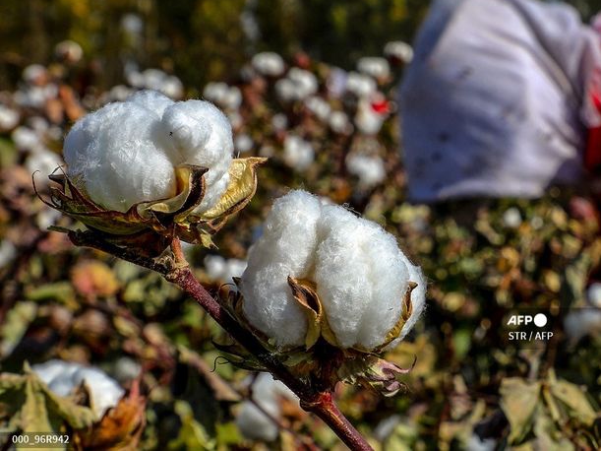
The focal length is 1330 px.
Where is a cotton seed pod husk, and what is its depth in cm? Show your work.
Pixel: (160, 210)
Opposite edges: (46, 204), (255, 192)
Size in the image = sqrt((255 - 46)^2 + (204 - 192)^2) = 209 px
Physical size ≈ 7.4 cm
Depth = focal length * physical size / size in the image = 1330 * 7.4 / 209 = 47.1 cm
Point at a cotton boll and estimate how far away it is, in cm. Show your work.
Pixel: (281, 264)
Opposite edges: (270, 337), (295, 191)
Size in the image = sqrt((295 - 270)^2 + (337 - 191)^2) = 148 px
Physical size ≈ 5.3 cm
Depth = focal length * physical size / size in the image = 1330 * 5.3 / 148 = 47.6 cm
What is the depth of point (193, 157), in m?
0.470
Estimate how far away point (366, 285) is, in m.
0.467
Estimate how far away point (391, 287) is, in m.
0.473
